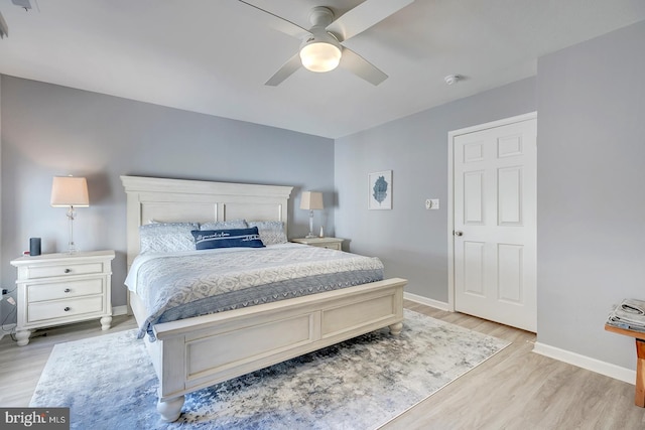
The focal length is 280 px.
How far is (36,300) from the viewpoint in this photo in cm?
248

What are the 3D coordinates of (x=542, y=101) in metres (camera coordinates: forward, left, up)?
(2.35, -1.83, 0.94)

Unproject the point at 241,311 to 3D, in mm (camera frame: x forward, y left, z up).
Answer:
(1782, 511, -609)

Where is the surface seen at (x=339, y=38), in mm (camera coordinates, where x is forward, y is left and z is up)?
(1845, -108, 1149)

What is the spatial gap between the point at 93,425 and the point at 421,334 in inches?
95.8

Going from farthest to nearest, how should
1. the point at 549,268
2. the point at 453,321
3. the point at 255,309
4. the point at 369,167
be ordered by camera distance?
1. the point at 369,167
2. the point at 453,321
3. the point at 549,268
4. the point at 255,309

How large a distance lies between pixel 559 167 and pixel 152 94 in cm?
398

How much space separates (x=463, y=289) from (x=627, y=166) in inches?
71.4

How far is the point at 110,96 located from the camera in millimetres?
3164

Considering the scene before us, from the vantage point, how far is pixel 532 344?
2475 millimetres

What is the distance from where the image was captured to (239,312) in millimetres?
1765

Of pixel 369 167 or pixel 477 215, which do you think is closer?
pixel 477 215

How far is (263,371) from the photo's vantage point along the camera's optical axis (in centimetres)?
204

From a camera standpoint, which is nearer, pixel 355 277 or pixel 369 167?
pixel 355 277

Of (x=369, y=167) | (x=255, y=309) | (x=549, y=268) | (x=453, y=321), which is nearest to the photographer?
(x=255, y=309)

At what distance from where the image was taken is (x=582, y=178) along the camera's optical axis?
2160 millimetres

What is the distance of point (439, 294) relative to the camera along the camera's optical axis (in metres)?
3.43

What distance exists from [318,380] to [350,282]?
2.51 feet

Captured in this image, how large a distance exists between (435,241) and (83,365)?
355 cm

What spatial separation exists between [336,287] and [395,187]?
2130 millimetres

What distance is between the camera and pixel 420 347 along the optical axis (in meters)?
2.39

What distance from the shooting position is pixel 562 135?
2.25 m

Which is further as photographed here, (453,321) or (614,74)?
(453,321)
